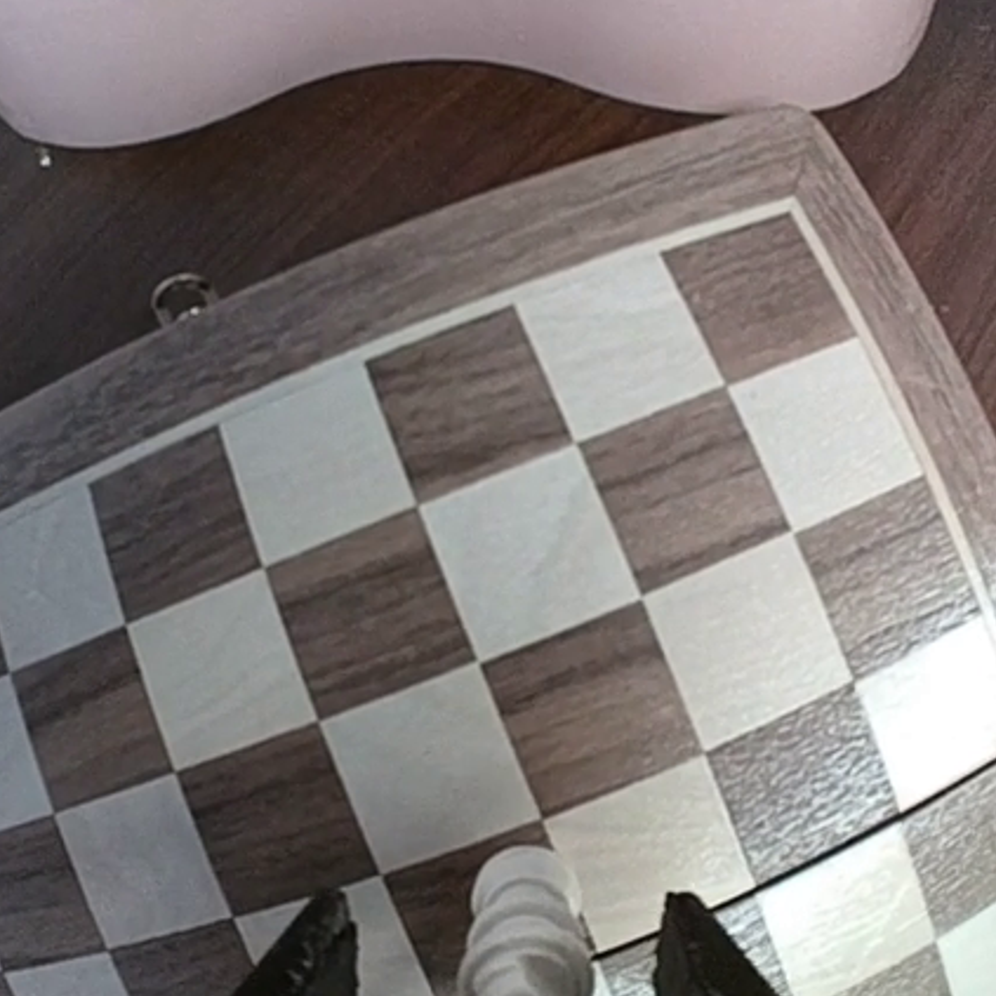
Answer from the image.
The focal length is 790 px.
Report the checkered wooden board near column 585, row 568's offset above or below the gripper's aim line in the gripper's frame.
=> up 2.2 cm
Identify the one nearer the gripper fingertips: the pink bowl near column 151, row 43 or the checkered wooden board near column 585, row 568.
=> the checkered wooden board
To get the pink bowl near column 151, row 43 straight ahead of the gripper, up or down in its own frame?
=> up
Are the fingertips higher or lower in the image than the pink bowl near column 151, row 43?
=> lower
